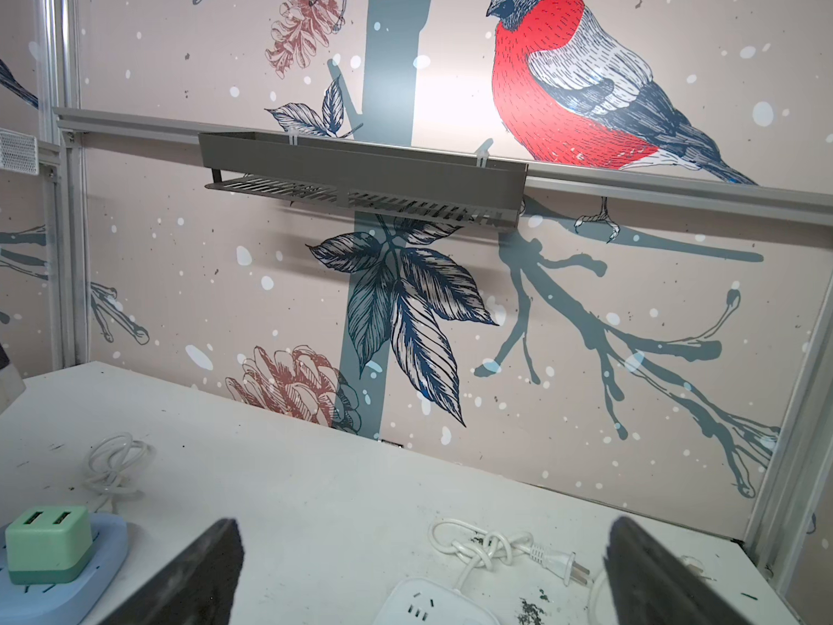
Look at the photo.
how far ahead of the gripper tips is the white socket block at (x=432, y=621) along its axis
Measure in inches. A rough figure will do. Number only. 4
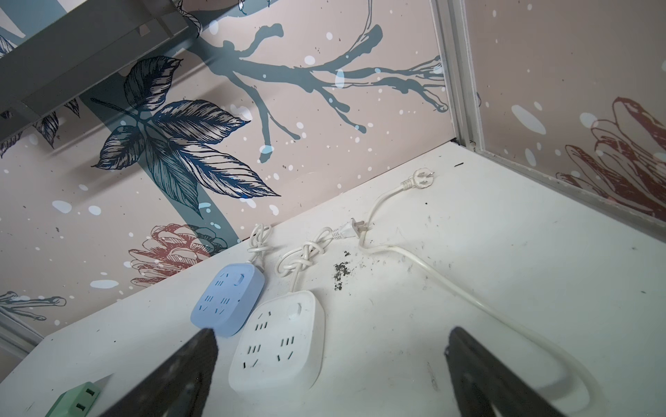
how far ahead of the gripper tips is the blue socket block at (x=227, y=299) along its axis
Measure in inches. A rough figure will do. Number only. 7
